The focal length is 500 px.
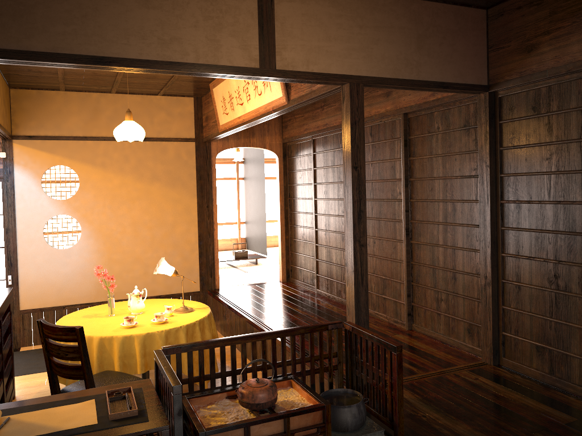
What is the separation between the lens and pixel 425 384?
3.38 metres

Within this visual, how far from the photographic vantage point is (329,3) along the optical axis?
3.13 metres

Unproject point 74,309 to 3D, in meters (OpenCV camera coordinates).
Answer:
(-2.64, 1.30, 6.15)

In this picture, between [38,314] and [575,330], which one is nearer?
[575,330]

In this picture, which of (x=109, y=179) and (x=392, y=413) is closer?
(x=392, y=413)

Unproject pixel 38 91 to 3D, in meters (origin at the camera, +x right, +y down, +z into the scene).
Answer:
(-2.99, -1.32, 5.96)

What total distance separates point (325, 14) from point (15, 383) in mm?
4376

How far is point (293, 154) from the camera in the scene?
7052 mm

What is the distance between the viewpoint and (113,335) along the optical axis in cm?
385

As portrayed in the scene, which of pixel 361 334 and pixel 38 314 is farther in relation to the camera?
pixel 38 314

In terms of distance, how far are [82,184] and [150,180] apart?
0.81 meters

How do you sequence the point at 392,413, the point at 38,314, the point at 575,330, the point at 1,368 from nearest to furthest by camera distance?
the point at 392,413 < the point at 575,330 < the point at 1,368 < the point at 38,314

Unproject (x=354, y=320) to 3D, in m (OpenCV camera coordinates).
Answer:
(0.41, 0.75, 3.23)

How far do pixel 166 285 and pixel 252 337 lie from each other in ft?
13.0

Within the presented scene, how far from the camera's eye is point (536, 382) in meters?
3.36

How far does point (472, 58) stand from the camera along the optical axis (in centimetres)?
359

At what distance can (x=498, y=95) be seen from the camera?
3627mm

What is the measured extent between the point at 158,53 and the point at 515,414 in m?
2.87

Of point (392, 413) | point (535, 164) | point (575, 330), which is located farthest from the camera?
point (535, 164)

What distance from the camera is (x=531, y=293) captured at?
346 cm

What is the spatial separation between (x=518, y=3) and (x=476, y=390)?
2.58m

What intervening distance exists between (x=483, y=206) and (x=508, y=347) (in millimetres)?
1031

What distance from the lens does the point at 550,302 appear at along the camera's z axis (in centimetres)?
332
